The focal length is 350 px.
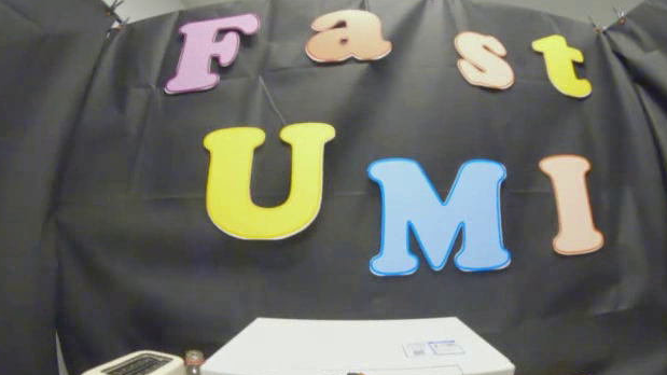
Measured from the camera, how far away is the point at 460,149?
87.5 centimetres

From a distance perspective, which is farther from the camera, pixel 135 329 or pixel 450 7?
pixel 450 7

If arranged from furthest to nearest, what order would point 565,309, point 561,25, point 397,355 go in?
point 561,25 → point 565,309 → point 397,355

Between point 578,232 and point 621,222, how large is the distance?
192mm

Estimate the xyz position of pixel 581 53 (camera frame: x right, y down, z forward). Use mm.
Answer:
(891, -589, 927)

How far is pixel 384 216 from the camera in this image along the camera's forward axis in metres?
0.840

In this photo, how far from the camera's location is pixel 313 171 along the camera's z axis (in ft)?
2.861

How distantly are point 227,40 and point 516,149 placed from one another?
0.969m

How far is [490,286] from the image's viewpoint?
778 millimetres

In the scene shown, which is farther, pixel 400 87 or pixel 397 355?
pixel 400 87

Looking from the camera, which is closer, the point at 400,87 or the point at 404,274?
the point at 404,274

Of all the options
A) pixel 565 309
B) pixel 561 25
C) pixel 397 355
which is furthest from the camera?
pixel 561 25

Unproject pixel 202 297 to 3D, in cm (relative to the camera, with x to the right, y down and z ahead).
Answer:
(-33.9, 31.4, 79.2)

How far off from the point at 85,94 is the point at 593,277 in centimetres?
175.5

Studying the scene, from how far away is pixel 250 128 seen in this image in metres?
0.912

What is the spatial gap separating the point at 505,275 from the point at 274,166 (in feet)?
2.246

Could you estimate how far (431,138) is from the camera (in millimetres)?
886

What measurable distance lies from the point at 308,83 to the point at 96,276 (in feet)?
2.889

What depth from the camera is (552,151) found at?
86.2 cm

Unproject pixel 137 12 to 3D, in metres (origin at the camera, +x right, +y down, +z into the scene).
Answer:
(-1.231, -1.310, 1.669)

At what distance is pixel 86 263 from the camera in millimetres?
794

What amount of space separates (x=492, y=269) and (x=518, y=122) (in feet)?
1.599

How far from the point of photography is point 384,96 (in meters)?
0.923
